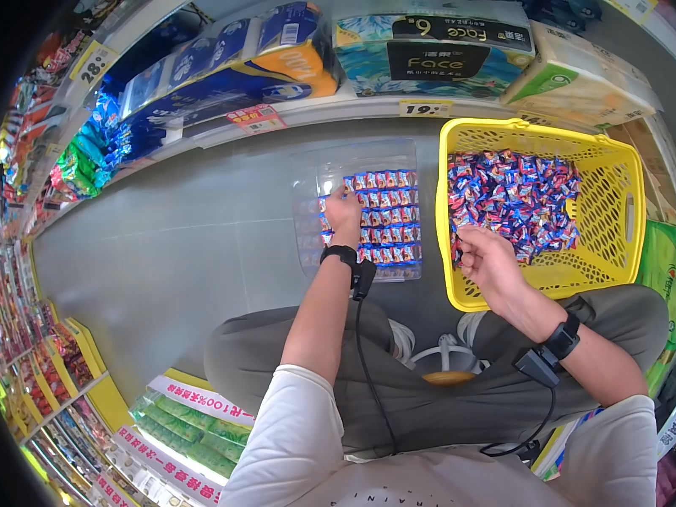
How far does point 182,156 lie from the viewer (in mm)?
687

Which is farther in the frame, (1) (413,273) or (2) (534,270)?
(1) (413,273)

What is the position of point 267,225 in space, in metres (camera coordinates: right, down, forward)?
(-0.194, -0.077, 0.689)

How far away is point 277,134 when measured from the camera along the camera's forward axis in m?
0.641

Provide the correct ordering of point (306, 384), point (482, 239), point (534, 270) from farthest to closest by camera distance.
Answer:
1. point (534, 270)
2. point (482, 239)
3. point (306, 384)

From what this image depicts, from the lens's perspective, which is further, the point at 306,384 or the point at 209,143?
the point at 209,143

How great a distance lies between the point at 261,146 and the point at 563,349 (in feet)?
2.542

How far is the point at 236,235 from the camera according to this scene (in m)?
0.734

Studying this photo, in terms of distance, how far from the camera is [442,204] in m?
0.351

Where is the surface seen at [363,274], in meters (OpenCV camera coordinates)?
(0.043, 0.036, 0.438)

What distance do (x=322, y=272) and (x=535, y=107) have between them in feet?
1.628

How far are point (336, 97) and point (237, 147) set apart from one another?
354mm

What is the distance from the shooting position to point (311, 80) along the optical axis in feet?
1.212

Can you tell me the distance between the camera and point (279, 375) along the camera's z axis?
26.4cm

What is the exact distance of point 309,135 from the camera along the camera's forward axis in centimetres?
63.2

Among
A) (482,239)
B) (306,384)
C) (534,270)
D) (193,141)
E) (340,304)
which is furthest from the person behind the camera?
(193,141)

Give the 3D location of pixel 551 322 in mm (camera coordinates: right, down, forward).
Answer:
(244, 79, 216)

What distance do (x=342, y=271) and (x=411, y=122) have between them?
1.450 ft

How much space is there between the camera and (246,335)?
0.310 metres

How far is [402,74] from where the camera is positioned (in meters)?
0.326

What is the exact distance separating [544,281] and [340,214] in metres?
0.424

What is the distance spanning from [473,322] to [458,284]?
0.181m
